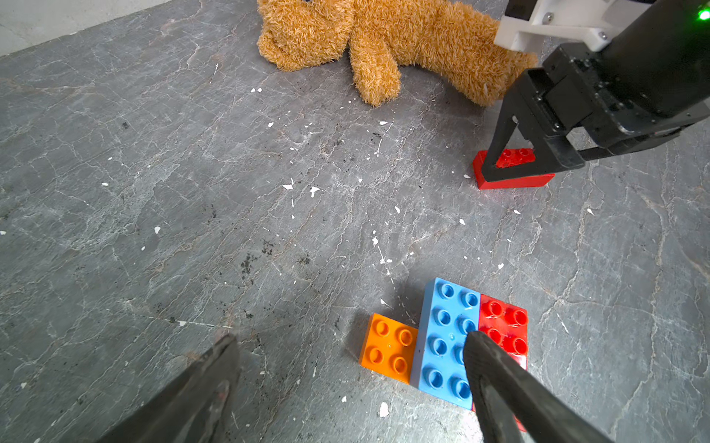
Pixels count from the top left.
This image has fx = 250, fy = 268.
**Which side of the gripper, from the camera's view, would a correct description put the long blue brick near (441, 337) on, left or right?**
right

**Seen from the camera, to align the gripper with the long blue brick near (441, 337), should I move the long blue brick near (441, 337) right or left?**
left

